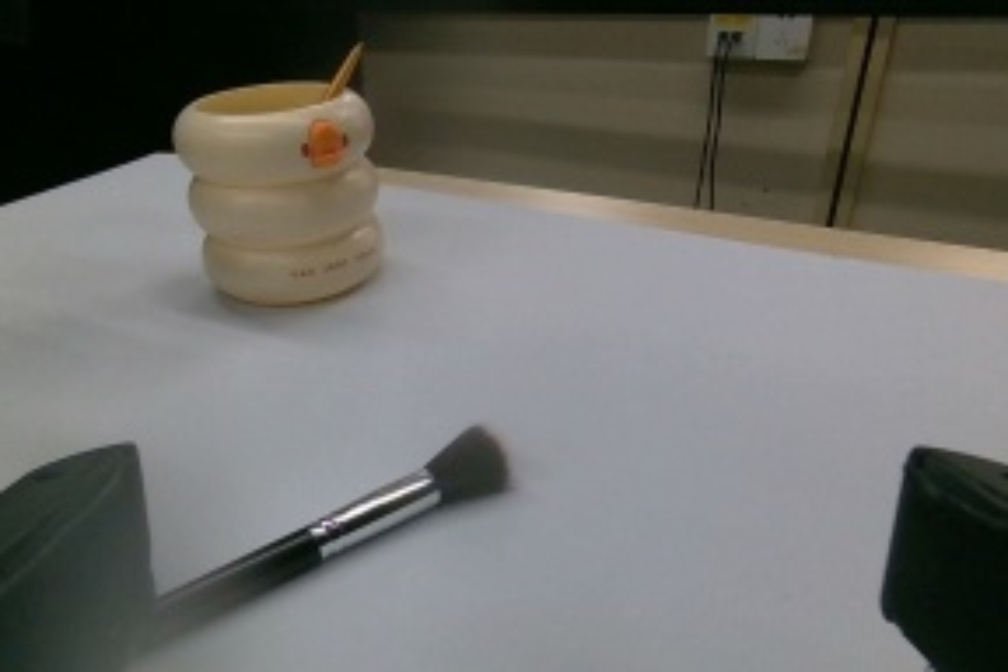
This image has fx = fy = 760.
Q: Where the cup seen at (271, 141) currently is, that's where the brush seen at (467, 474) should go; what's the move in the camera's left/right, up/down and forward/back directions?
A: Left: 4 in, up: 6 in, forward: 4 in.
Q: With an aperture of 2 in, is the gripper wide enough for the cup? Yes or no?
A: No.
